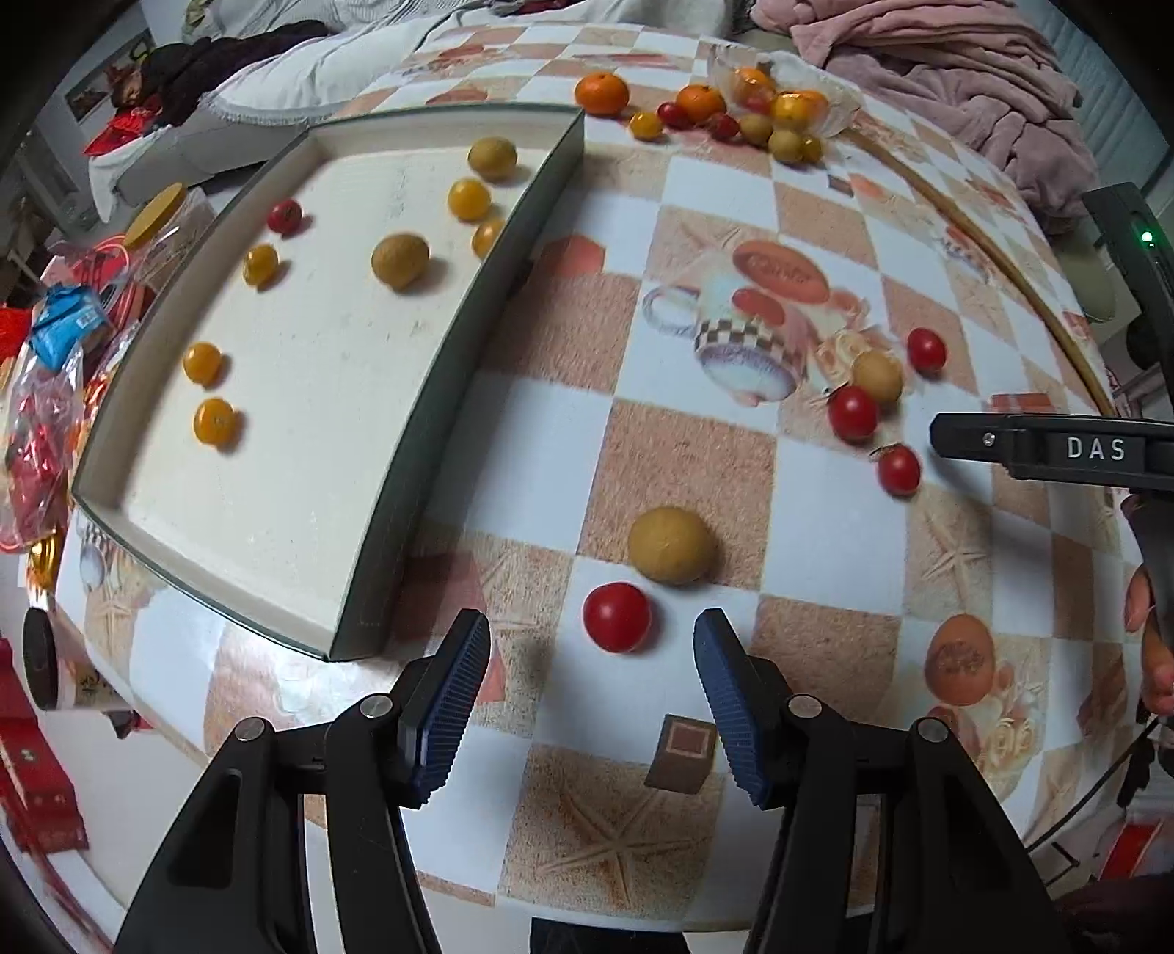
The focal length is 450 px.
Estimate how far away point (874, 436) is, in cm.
16.7
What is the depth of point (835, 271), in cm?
19.4
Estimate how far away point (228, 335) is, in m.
0.17
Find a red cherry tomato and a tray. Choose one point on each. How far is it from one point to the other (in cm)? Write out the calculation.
Red cherry tomato: at (617, 614), depth ≈ 12.7 cm
Tray: at (287, 531), depth ≈ 14.5 cm
Gap across the image ≈ 12.6 cm
Depth gap = 14.5 − 12.7 = 1.8 cm
Straight-line distance = √(gap across the image² + depth gap²) = √(12.6² + 1.8²) = 12.7 cm
